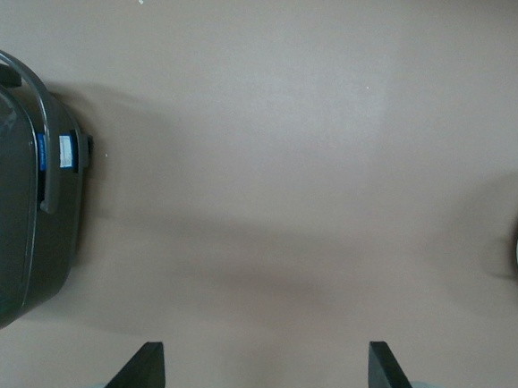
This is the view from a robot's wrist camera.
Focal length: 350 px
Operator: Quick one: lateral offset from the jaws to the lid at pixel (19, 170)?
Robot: 318 mm left
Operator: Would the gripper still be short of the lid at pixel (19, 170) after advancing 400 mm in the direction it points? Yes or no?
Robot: no
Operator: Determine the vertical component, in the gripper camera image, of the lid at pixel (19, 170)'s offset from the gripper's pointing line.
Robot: 98 mm up
